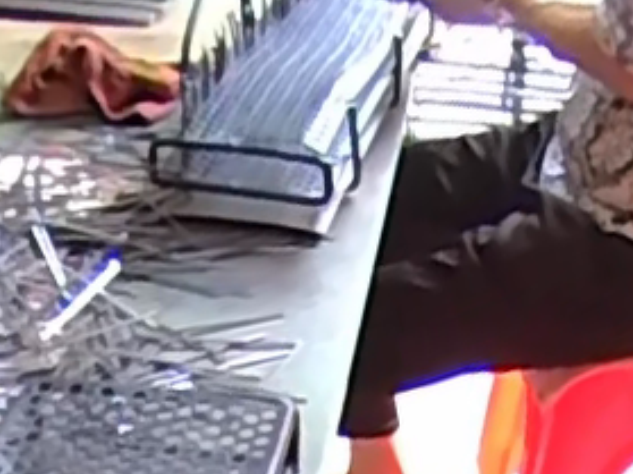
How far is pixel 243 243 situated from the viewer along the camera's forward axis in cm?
103.0

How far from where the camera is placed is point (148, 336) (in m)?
0.883

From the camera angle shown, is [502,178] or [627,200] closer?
[627,200]

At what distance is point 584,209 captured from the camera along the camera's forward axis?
1176 mm

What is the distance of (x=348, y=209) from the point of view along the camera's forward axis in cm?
110.3

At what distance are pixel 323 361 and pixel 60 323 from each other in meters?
0.189

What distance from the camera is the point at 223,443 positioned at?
63.5 cm

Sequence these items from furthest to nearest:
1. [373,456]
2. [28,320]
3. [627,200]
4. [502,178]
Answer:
[373,456], [502,178], [627,200], [28,320]

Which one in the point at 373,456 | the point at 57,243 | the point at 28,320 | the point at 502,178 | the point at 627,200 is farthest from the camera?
the point at 373,456

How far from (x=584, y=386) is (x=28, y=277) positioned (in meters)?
0.535

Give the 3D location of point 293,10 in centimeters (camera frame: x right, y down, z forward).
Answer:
(-2.4, -24.0, 135.4)

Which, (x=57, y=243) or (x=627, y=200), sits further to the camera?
(x=627, y=200)

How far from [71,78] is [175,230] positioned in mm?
371

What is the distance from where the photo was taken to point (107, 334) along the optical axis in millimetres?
878

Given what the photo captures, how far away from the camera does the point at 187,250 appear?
40.14 inches

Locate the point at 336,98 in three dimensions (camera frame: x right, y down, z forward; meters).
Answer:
(0.018, -0.121, 1.117)

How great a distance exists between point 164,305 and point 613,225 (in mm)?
433

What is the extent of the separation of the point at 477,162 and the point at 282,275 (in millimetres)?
433

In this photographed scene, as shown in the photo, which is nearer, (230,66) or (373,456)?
(230,66)

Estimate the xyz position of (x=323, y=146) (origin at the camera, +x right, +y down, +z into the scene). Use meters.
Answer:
(0.005, -0.074, 1.044)

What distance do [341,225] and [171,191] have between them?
147 millimetres

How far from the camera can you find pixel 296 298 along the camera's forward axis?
37.52 inches

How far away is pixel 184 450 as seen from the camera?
2.064ft
